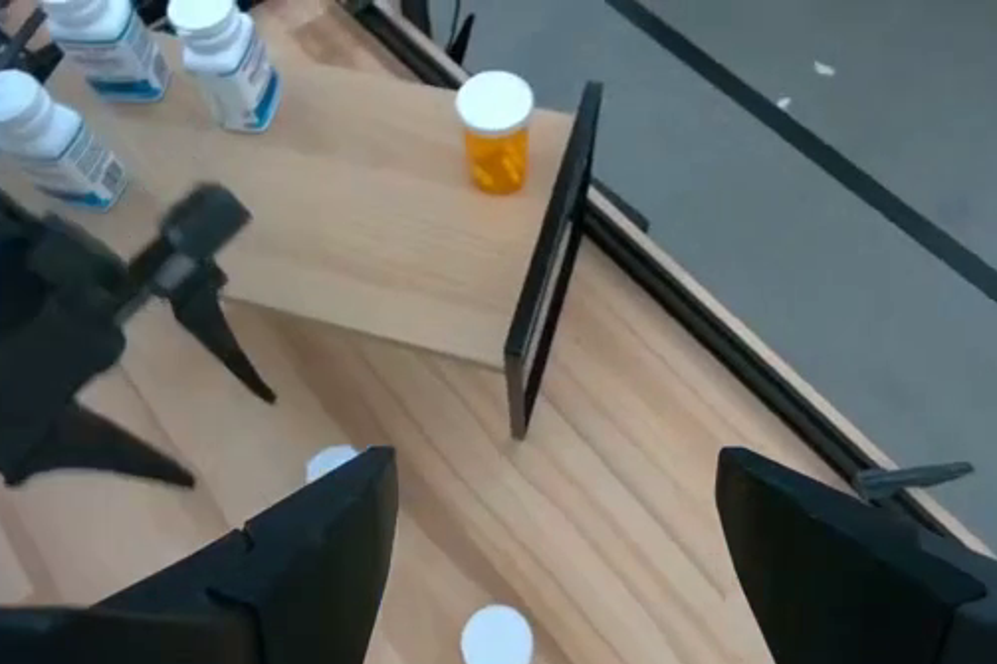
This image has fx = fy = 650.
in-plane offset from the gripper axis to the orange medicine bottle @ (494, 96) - 17 mm to the left, 68 mm up
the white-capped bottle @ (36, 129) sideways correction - 286 mm to the left
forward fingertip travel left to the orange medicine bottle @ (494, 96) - 306 mm
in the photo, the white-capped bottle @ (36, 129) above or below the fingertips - above
